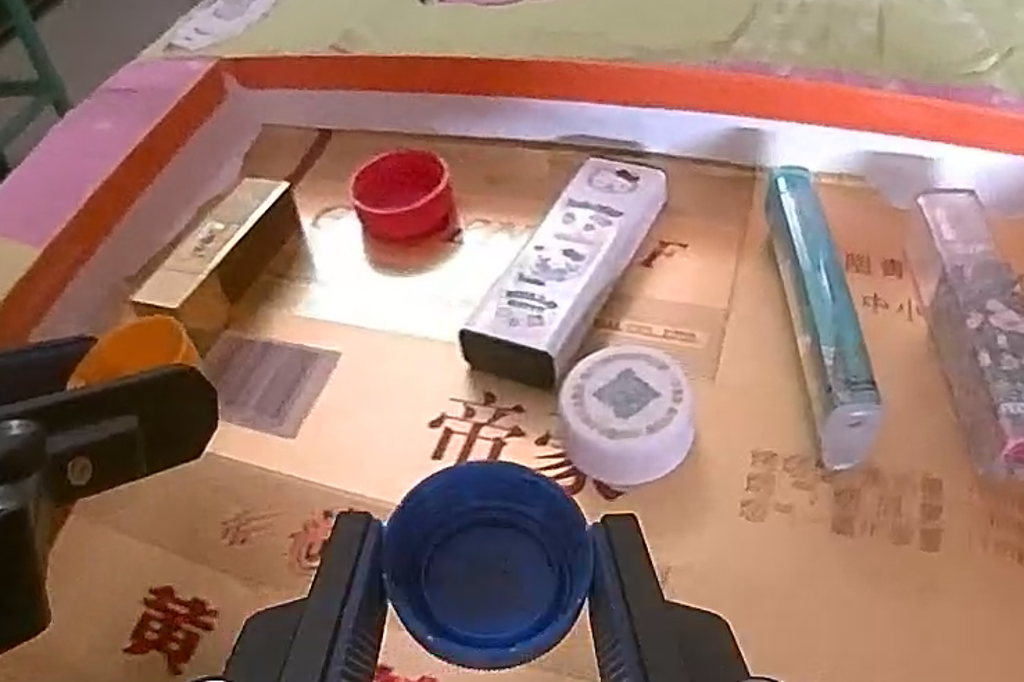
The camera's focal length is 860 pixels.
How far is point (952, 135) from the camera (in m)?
0.216
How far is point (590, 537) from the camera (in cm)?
11.6
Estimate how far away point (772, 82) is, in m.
0.231
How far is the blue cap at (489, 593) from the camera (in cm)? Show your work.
Physical span ~ 3.1 cm
Edge pixels: (489, 462), (489, 671)
Apparent span = 671 - 462 = 209 px
Distance from the camera = focal length * physical span / apparent span = 860 * 3.1 / 209 = 12.8 cm
